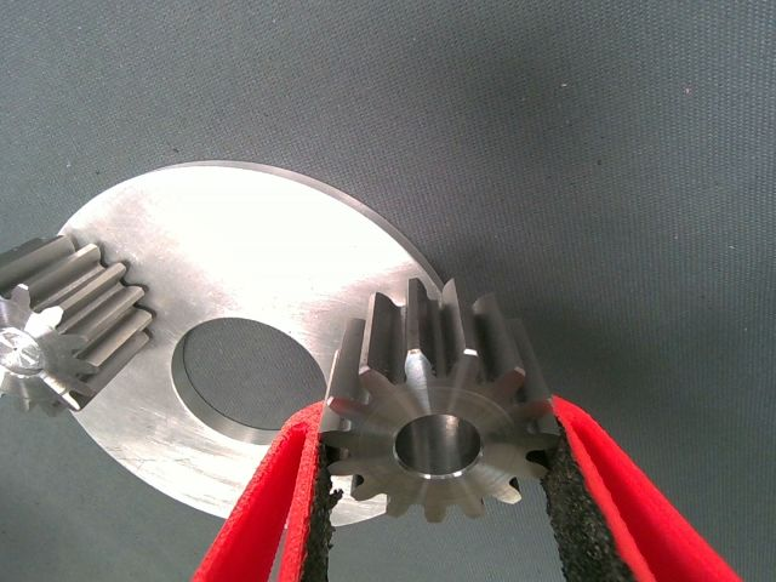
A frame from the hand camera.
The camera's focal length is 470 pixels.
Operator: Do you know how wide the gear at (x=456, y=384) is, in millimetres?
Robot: 39 mm
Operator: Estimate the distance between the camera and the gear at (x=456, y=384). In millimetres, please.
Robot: 75 mm
